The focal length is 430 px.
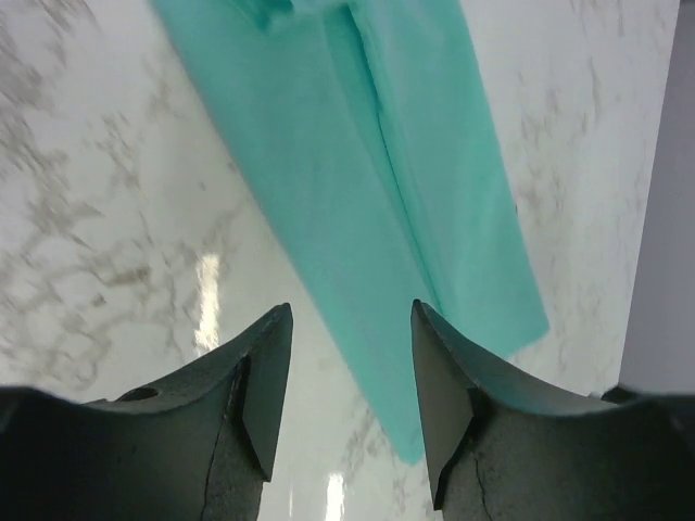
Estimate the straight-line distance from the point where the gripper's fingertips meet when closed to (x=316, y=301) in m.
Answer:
0.178

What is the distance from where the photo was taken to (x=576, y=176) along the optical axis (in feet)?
1.574

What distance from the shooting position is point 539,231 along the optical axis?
45.8cm

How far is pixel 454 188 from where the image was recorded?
1.255ft

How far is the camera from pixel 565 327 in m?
0.514

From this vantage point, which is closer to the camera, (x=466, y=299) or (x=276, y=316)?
(x=276, y=316)

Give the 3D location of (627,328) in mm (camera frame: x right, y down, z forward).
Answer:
(420, 101, 648)

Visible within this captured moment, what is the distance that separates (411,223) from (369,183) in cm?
5.4

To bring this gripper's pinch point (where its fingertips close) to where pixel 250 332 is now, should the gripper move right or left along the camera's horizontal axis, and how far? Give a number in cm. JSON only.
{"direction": "left", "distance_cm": 2.6}

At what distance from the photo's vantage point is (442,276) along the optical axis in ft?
1.284

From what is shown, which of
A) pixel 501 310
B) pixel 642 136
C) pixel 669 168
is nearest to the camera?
pixel 501 310

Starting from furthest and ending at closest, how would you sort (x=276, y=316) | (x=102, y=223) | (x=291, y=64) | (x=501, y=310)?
1. (x=501, y=310)
2. (x=291, y=64)
3. (x=102, y=223)
4. (x=276, y=316)

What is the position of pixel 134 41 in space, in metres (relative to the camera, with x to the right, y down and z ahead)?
(-0.124, -0.125, 0.237)

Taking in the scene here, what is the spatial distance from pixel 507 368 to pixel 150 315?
0.236 m

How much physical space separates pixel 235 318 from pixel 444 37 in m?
0.280

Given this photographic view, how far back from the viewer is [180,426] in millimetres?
56

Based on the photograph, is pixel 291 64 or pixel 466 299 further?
pixel 466 299

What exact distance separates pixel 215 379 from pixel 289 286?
22.9 cm

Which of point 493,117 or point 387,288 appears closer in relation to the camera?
point 387,288

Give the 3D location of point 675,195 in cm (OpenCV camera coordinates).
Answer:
(45.8, -9.5, 59.8)

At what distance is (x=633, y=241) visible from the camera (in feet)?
1.880

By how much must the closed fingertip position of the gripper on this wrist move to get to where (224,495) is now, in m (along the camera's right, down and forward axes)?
(-0.021, 0.023, -0.074)

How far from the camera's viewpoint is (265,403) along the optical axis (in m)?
0.106

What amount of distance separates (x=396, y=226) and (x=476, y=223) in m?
0.096

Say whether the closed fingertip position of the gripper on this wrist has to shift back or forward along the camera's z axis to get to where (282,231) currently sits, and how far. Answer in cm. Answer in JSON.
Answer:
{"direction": "forward", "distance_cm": 15.1}

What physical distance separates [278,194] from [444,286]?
0.601 feet

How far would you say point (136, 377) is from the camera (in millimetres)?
265
